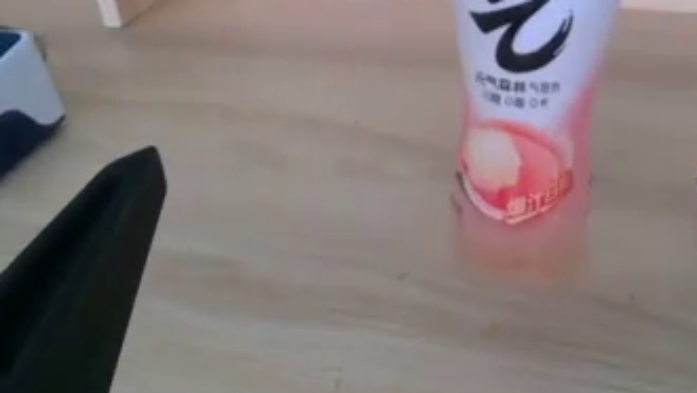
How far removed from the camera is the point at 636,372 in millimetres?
287

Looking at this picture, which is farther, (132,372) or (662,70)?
(662,70)

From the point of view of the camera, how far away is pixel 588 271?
33.5 cm

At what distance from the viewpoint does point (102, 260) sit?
3.75 inches

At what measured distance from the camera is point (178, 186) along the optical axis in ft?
1.371

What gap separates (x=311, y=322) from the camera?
32.4cm

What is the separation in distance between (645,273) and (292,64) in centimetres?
31.2

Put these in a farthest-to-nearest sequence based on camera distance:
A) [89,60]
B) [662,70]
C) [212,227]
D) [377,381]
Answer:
1. [89,60]
2. [662,70]
3. [212,227]
4. [377,381]

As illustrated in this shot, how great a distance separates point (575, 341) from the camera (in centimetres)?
30.3

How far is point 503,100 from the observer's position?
0.266 meters

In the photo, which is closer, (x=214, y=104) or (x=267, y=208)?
(x=267, y=208)

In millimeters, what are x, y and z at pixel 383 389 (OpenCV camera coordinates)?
(15, 82, 291)

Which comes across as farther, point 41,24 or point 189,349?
point 41,24

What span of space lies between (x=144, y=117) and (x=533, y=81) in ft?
1.038

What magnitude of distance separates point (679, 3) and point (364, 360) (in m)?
0.427

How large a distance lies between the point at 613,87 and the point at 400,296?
24.1 cm

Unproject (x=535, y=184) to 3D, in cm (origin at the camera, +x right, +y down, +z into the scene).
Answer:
(7.9, -0.4, 28.9)

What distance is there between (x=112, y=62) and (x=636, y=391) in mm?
467

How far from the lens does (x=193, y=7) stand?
657 mm

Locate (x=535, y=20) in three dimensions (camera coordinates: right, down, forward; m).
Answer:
(0.065, -0.061, 0.240)

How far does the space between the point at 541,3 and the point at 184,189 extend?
252mm

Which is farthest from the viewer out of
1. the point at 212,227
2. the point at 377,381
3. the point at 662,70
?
the point at 662,70

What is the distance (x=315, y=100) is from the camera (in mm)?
489
